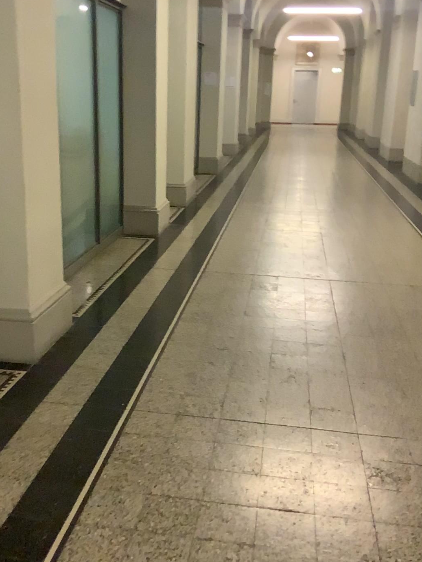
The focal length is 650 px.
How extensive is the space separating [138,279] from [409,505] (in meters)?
2.92

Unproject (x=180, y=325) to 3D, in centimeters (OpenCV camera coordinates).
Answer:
(-19, 28, 407)

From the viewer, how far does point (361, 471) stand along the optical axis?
260cm

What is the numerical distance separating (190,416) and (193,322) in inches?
47.6

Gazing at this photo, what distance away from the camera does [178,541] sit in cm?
216

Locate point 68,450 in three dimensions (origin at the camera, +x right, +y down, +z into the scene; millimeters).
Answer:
(-582, 690, 2649)

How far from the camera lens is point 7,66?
10.1ft

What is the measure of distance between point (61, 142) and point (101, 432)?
1.72 metres

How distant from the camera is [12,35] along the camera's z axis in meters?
3.05

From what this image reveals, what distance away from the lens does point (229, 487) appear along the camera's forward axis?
8.11ft

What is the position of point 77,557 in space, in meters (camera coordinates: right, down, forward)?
(-0.42, 0.87, 2.07)

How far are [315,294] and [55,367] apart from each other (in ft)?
6.94

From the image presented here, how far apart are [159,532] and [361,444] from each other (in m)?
1.01

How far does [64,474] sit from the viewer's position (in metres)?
2.49

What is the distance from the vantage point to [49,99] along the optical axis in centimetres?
342

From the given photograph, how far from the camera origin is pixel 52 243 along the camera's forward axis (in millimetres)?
3703

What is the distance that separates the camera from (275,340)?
391 centimetres
